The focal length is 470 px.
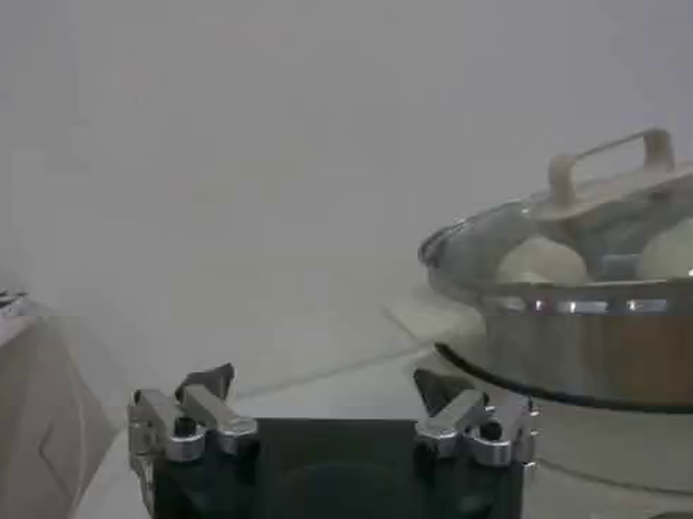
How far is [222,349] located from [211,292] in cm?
7.7

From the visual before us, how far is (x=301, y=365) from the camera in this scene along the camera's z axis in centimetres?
61.6

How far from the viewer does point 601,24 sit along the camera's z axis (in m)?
0.616

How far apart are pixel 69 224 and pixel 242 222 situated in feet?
0.660

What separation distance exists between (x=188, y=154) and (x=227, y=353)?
0.838 ft

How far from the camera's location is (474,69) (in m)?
0.591

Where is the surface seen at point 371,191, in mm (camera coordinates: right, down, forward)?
(30, -85, 588)

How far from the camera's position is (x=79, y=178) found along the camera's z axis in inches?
19.82

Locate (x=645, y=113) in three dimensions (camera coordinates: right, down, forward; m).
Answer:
(0.385, -0.190, 0.641)

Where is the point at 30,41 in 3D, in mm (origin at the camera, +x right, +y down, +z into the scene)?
(-338, -234, 464)

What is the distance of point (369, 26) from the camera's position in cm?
56.2

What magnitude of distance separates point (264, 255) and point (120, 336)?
0.209 m

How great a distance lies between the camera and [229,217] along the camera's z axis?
560 millimetres

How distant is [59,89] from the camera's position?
1.580ft

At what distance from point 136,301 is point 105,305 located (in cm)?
3.8

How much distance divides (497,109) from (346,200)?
221 millimetres

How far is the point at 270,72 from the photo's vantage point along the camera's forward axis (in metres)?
0.547

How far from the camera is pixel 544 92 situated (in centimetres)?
61.6
